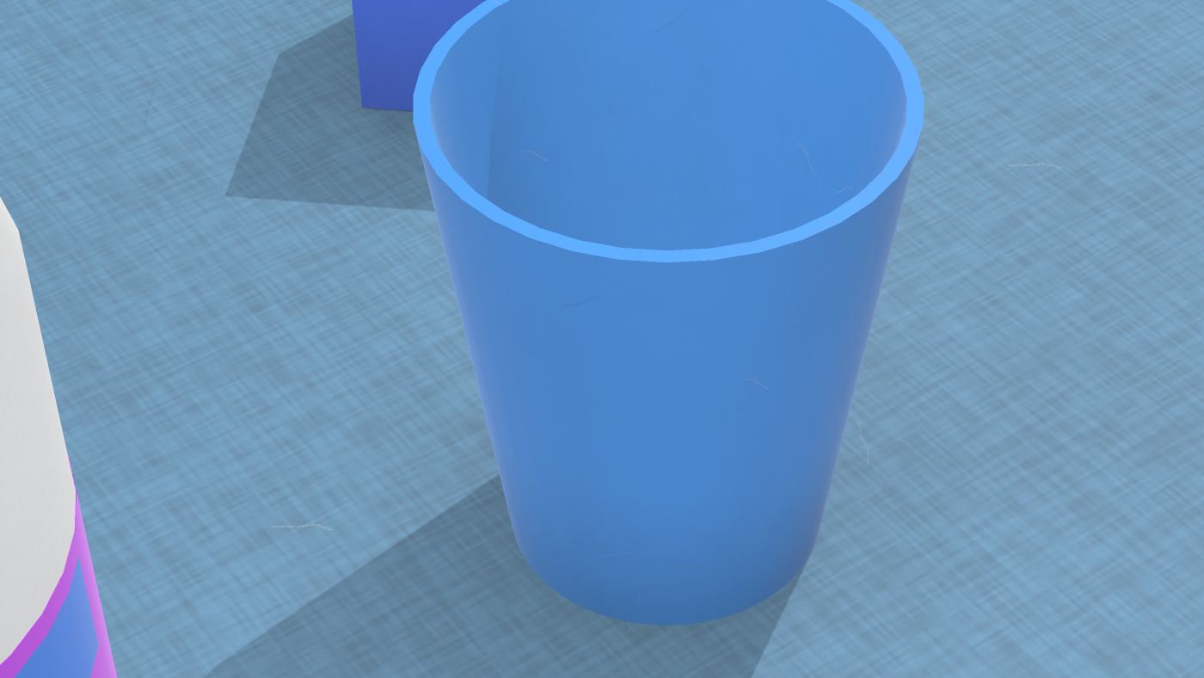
<question>Depth reading at the spot at pixel 742,498?</question>
<answer>46.1 centimetres</answer>
<question>Estimate the real-world distance between the cup at 667,357 and the spot at pixel 670,231.</question>
<answer>8.3 centimetres</answer>
<question>What distance is the spot at pixel 670,231 from the camera at?</question>
<answer>50.6 centimetres</answer>
<question>Based on this photo, what's the distance between the spot at pixel 482,550 and the spot at pixel 742,498?</question>
<answer>6.6 centimetres</answer>
<question>Depth reading at the cup at 667,357?</question>
<answer>42.6 centimetres</answer>
<question>What's the depth of the spot at pixel 482,550 in this frame?</question>
<answer>50.3 centimetres</answer>
<question>Of the spot at pixel 543,212 and the spot at pixel 466,1, which lies nearer to the camera?</question>
<answer>the spot at pixel 543,212</answer>
